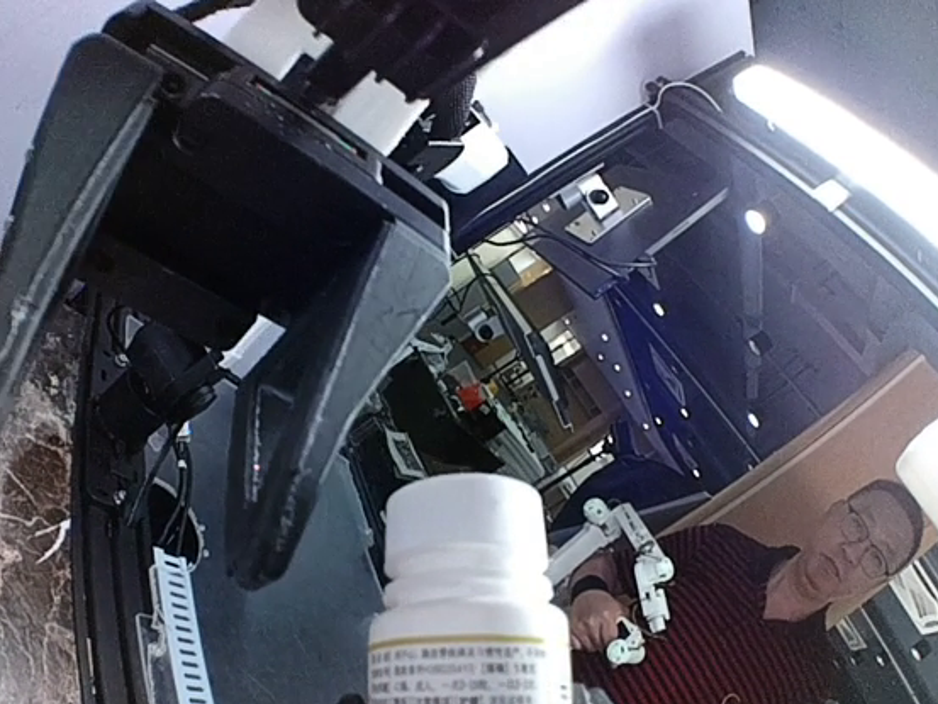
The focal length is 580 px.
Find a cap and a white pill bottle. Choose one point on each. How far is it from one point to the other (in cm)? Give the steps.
Cap: at (438, 513), depth ≈ 9.4 cm
White pill bottle: at (469, 643), depth ≈ 7.8 cm
Difference across the image ≈ 1.7 cm
Depth difference = 9.4 − 7.8 = 1.6 cm
Straight-line distance = √(difference across the image² + depth difference²) = √(1.7² + 1.6²) = 2.3 cm
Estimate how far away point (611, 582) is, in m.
1.001
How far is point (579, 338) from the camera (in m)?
5.245
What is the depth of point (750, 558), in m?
0.991
